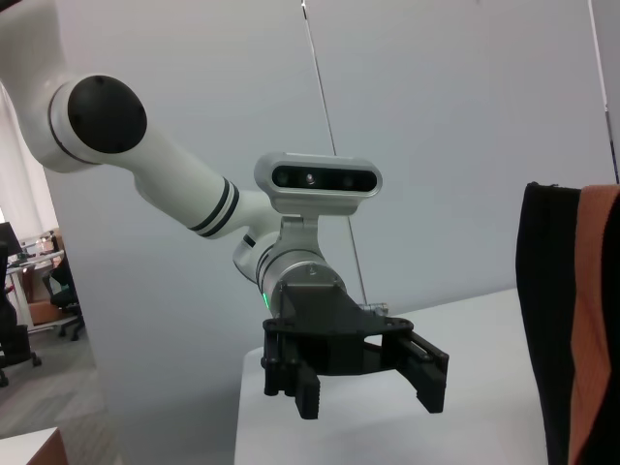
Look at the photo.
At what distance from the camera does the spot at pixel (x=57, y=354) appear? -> 3865 millimeters
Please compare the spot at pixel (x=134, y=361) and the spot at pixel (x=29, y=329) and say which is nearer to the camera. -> The spot at pixel (x=134, y=361)
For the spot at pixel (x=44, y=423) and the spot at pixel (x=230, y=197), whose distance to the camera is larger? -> The spot at pixel (x=44, y=423)
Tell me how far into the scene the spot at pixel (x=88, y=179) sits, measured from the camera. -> 796 millimeters
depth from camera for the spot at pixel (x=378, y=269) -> 861 millimeters
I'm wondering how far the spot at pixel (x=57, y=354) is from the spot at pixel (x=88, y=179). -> 3474 millimeters
